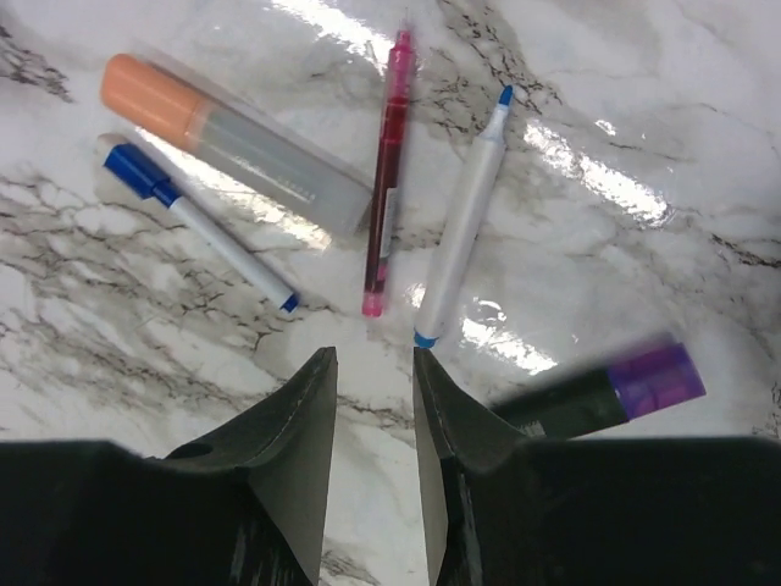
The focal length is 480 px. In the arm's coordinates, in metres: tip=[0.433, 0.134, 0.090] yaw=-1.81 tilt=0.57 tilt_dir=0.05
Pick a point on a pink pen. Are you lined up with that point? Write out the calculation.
Pink pen: pixel (403, 55)
Spot straight below the gripper: (409, 287)
Error right in the image ≈ -0.001 m
Error up in the image ≈ 0.093 m
Image right, in the arm's axes = (cos(yaw), sin(yaw)) = (cos(-1.81), sin(-1.81)) = (-0.237, -0.972)
Image up, in the arm's axes = (-sin(yaw), cos(yaw)) = (0.972, -0.237)
Move = error right × image right + error up × image up = -0.001 × (-0.237, -0.972) + 0.093 × (0.972, -0.237) = (0.091, -0.021) m
New position = tip + move = (0.433, 0.134) + (0.091, -0.021) = (0.524, 0.113) m
Distance to move = √(0.091² + (-0.021)²) = 0.093 m
Lined up (within 0.02 m)? 0.093 ≥ 0.02, so no
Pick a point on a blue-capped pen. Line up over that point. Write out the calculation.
Blue-capped pen: pixel (117, 155)
Spot straight below the gripper: (409, 287)
Error right in the image ≈ -0.126 m
Error up in the image ≈ 0.059 m
Image right, in the arm's axes = (cos(yaw), sin(yaw)) = (cos(-1.81), sin(-1.81)) = (-0.237, -0.972)
Image up, in the arm's axes = (-sin(yaw), cos(yaw)) = (0.972, -0.237)
Move = error right × image right + error up × image up = -0.126 × (-0.237, -0.972) + 0.059 × (0.972, -0.237) = (0.087, 0.108) m
New position = tip + move = (0.433, 0.134) + (0.087, 0.108) = (0.520, 0.242) m
Distance to move = √(0.087² + 0.108²) = 0.139 m
Lined up before the move (within 0.02 m)? 0.139 ≥ 0.02, so no
